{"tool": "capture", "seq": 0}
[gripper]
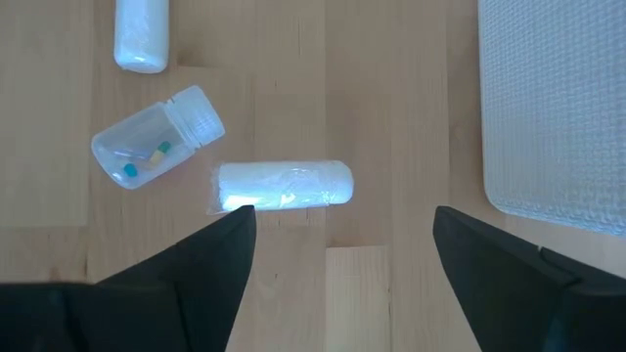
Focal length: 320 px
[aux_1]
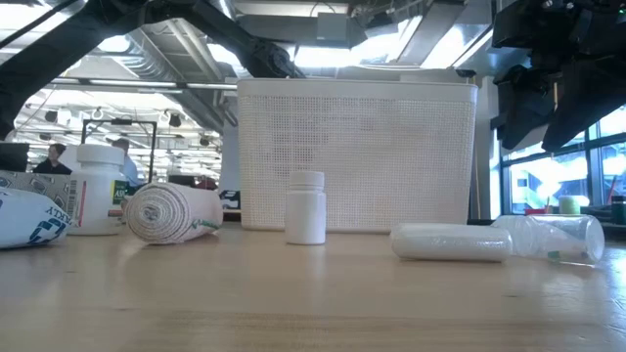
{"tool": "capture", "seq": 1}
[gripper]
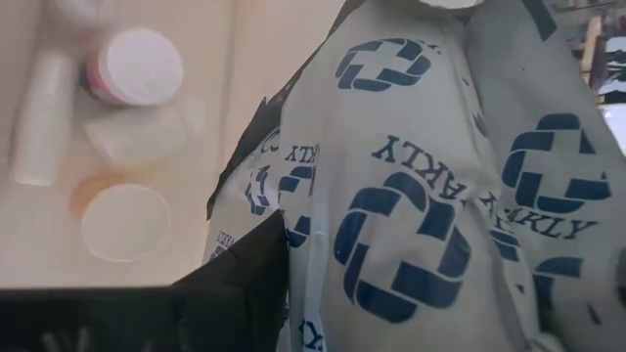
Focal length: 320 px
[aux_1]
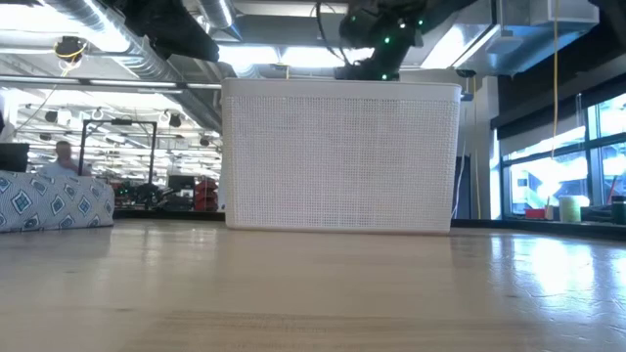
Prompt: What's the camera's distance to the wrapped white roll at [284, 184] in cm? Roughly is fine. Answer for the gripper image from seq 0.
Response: It's 18 centimeters away.

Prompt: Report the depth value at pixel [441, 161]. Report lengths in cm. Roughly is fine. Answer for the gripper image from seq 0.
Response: Pixel [441, 161] sits about 23 centimeters away.

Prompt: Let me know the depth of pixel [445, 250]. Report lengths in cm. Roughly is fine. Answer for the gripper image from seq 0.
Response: Around 10 centimeters.

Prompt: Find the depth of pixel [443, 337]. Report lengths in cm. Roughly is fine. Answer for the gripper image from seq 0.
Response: It's about 22 centimeters away.

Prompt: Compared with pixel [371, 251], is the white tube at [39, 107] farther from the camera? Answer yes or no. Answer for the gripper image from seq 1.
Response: yes

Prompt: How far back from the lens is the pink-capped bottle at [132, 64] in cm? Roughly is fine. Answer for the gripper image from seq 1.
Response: Around 17 centimeters.

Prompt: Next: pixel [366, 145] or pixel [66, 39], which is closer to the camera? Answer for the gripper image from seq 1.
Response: The closer one is pixel [366, 145].

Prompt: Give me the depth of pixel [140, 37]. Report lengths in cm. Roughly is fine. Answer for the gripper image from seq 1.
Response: Looks like 17 centimeters.

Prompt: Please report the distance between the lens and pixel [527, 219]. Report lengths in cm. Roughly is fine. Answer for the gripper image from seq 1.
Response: That's 9 centimeters.

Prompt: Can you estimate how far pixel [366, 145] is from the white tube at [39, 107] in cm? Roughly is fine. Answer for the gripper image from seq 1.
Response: Around 22 centimeters.

